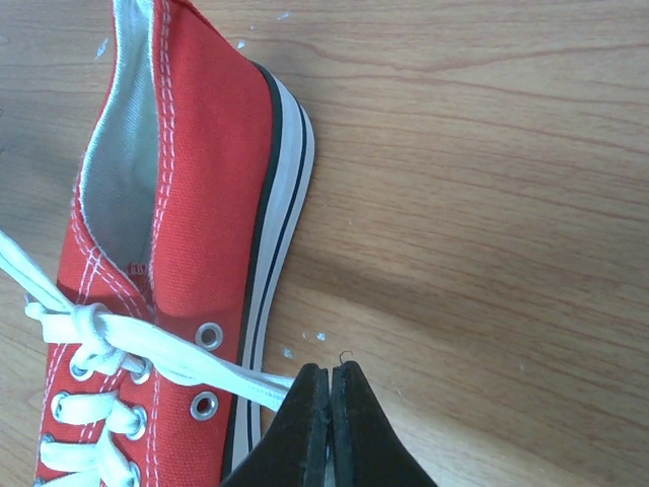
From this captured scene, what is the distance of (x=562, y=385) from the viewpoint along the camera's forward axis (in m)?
0.119

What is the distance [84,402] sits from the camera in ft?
0.402

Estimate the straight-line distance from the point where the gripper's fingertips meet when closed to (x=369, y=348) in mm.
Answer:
50

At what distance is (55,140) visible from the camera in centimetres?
23.2

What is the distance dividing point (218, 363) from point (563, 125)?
0.428 feet

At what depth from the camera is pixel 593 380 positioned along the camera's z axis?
0.116 m

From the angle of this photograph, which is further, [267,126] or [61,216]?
[61,216]

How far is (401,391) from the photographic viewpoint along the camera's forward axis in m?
0.136

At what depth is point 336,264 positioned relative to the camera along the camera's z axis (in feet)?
0.500

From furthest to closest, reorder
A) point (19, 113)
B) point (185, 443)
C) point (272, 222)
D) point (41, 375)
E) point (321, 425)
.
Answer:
1. point (19, 113)
2. point (41, 375)
3. point (272, 222)
4. point (185, 443)
5. point (321, 425)

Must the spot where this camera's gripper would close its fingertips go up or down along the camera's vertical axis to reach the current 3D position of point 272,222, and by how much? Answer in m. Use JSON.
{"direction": "up", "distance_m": 0.041}

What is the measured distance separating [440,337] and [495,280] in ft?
0.086

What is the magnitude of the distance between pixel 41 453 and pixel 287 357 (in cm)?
8.5

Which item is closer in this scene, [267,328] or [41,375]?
[267,328]

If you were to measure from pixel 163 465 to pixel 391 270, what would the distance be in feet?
0.307

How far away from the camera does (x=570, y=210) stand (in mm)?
125

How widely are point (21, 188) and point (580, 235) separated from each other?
0.944ft

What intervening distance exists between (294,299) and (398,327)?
1.65 inches

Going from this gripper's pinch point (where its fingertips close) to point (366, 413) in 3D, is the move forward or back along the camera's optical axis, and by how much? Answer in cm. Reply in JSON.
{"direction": "back", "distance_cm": 2.6}

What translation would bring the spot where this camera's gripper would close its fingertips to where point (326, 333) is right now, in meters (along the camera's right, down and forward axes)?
(-0.001, 0.000, 0.054)

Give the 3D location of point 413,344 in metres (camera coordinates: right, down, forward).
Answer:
(0.030, 0.035, 0.137)

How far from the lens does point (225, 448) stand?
0.124 meters

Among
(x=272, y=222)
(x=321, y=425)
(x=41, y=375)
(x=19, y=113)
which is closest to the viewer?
(x=321, y=425)

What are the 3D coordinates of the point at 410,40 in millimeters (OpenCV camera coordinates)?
(34, -80, 156)

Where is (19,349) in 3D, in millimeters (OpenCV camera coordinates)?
(-166, 58, 214)

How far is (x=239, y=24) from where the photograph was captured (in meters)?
0.191
